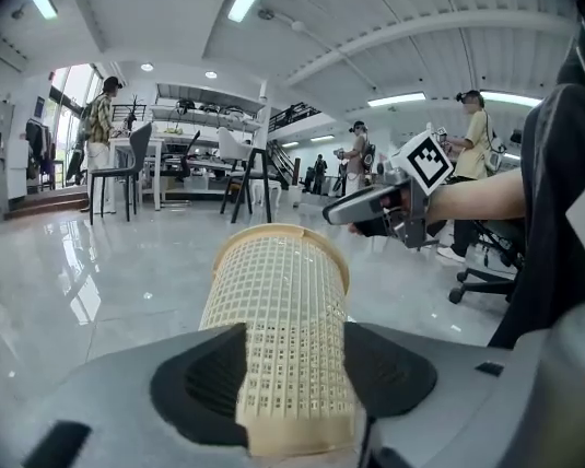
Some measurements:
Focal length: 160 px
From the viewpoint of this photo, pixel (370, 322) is 0.418 meters away.
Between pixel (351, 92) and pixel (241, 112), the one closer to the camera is pixel (241, 112).
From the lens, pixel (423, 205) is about 0.185 meters away.
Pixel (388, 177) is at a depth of 0.220 meters.
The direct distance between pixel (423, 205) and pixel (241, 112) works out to 3.196 meters.
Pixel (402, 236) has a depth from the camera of 0.231 meters.
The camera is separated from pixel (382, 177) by 0.243 meters.
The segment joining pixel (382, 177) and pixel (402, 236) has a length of 0.101 meters.
